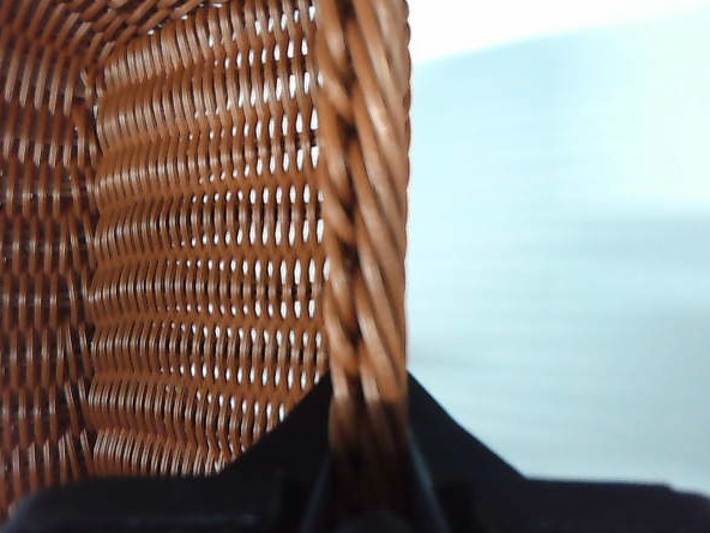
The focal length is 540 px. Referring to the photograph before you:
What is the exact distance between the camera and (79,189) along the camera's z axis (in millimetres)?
238

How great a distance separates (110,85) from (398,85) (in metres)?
0.18

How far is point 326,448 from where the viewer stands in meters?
0.09

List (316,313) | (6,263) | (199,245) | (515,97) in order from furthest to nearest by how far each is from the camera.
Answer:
(515,97)
(6,263)
(199,245)
(316,313)

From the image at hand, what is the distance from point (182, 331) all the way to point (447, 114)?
22.5cm

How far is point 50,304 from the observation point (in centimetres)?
23.2

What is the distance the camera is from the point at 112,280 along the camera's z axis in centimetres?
22.9

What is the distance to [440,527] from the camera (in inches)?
2.69

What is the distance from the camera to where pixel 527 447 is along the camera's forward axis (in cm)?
26.2

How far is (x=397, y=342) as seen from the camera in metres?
0.09

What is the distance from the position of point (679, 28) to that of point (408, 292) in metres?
0.21

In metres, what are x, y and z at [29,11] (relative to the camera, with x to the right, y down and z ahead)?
(-0.127, -0.099, 0.214)

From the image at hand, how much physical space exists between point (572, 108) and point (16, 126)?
276 mm

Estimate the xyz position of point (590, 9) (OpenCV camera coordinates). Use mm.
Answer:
(140, -153, 321)

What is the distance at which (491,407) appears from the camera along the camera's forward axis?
0.28 metres

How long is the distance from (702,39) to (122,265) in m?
0.31

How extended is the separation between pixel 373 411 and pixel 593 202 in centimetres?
23.5

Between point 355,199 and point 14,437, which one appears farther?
point 14,437

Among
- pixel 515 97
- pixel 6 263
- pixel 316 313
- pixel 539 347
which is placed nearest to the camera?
pixel 316 313

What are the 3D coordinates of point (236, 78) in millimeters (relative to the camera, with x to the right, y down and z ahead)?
(-42, -66, 193)

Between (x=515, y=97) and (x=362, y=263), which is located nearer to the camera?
(x=362, y=263)

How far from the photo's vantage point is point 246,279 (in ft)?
0.62
